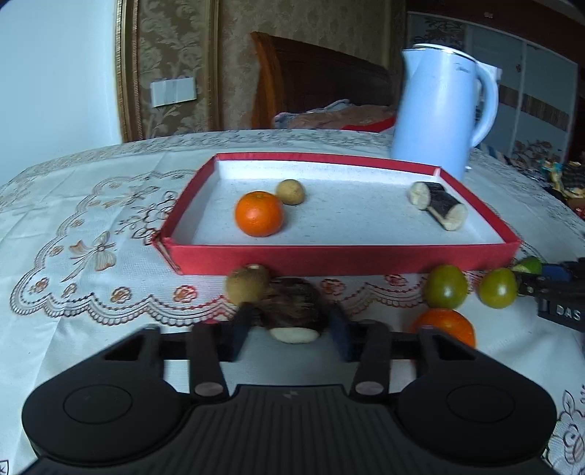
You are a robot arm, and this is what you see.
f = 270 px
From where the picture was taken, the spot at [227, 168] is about 33.2 cm away.
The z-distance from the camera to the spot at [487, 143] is 262.3 cm.
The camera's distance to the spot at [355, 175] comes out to 34.8 cm.
